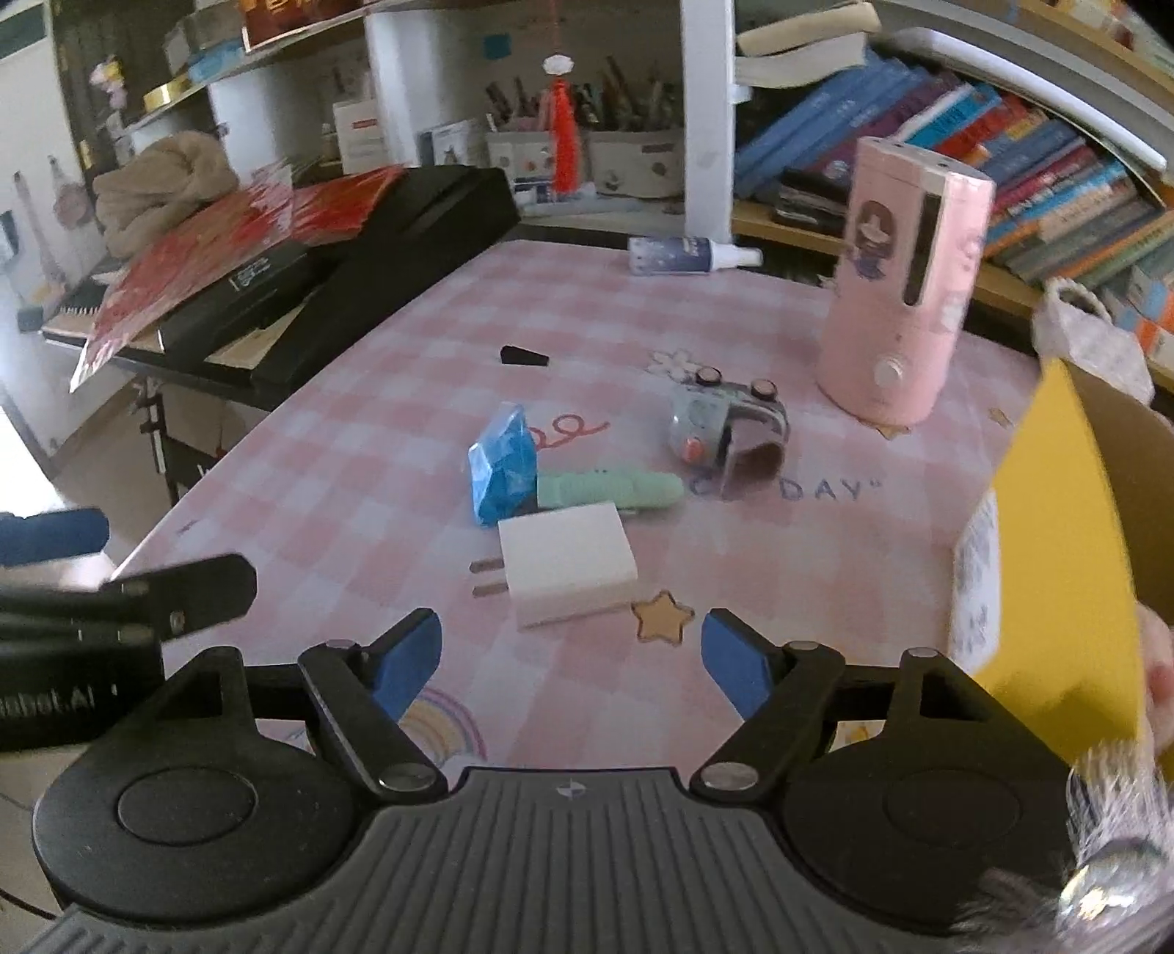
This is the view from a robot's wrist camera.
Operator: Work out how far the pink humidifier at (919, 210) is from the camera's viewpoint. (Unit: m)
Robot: 0.205 m.
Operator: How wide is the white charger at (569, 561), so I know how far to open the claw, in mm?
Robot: 51 mm.
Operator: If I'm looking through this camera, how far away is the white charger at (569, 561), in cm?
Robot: 21.7 cm.
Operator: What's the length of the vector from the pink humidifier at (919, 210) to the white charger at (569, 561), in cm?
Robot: 24.1 cm.
